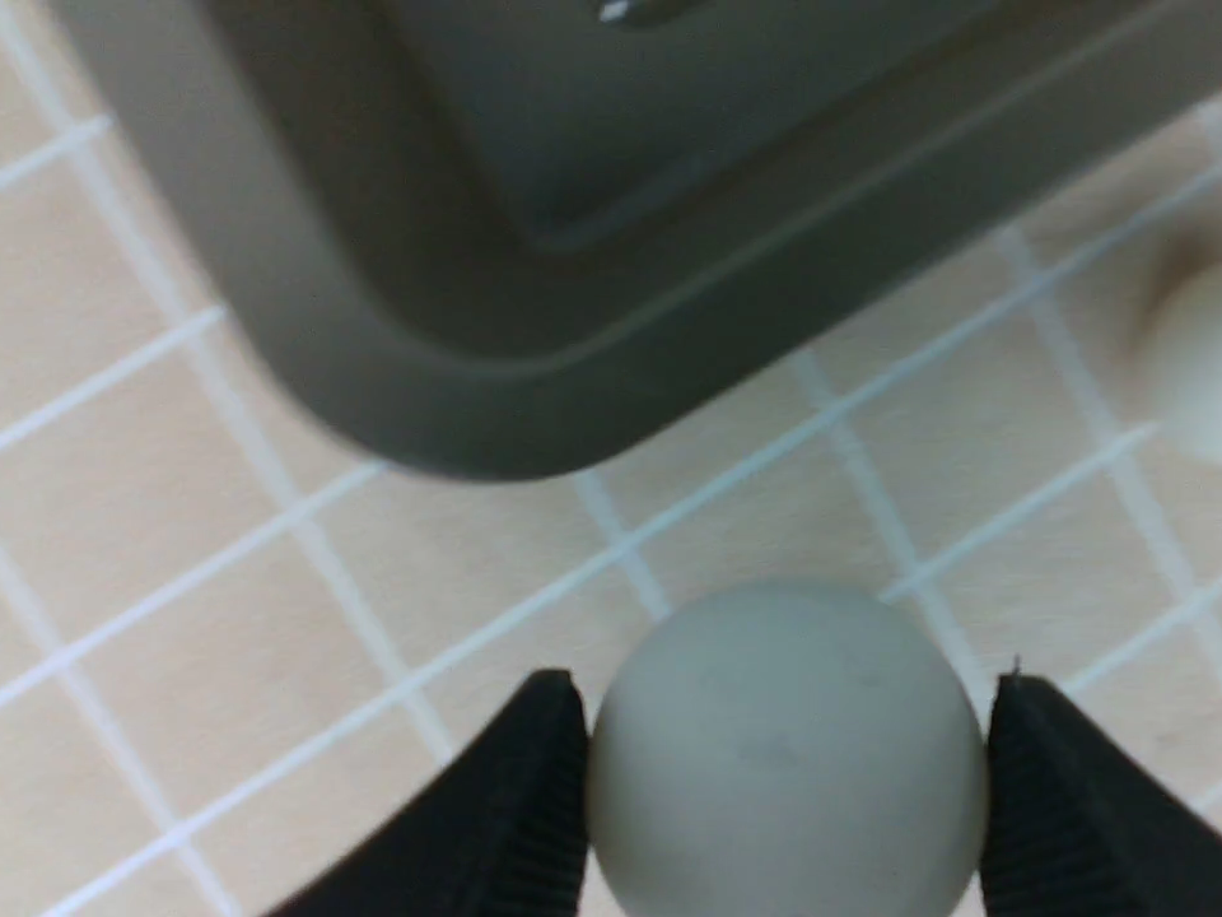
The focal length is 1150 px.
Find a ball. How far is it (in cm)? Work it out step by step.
Location: (788, 774)
Opposite edges: (591, 750), (983, 750)
Apparent span = 983 − 591 = 392 px
True span ≈ 3.7 cm
Distance = focal length × true span ÷ apparent span = 1150 × 3.7 ÷ 392 = 10.9 cm
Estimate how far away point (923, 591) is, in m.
0.25
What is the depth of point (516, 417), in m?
0.14
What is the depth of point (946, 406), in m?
0.25
